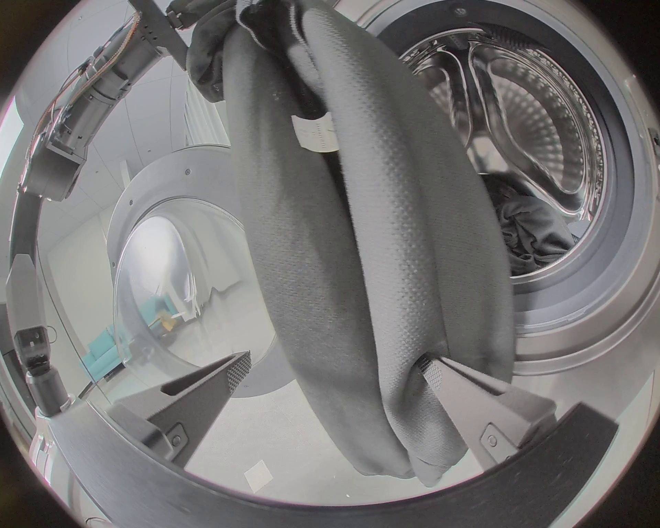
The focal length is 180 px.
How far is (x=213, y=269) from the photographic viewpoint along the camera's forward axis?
229 millimetres

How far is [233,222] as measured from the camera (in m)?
0.22

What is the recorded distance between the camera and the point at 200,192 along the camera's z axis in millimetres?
204

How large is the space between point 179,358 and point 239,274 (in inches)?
8.85

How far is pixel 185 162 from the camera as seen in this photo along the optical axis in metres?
0.19

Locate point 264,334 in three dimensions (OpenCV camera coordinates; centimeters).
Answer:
(-10.0, 10.8, 25.2)

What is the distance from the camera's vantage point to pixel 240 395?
280 millimetres

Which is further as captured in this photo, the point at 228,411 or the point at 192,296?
the point at 228,411

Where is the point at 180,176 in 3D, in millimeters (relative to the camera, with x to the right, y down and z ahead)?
(-216, -125, 195)

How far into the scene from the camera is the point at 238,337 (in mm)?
254

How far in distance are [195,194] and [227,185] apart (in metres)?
0.05

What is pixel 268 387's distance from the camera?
0.900 feet

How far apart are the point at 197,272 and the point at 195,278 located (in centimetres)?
1.2

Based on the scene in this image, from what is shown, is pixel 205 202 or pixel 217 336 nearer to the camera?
pixel 205 202

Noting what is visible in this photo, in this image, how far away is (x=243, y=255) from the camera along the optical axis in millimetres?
227

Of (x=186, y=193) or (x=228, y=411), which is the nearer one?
(x=186, y=193)

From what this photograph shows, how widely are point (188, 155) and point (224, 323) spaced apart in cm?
26.0
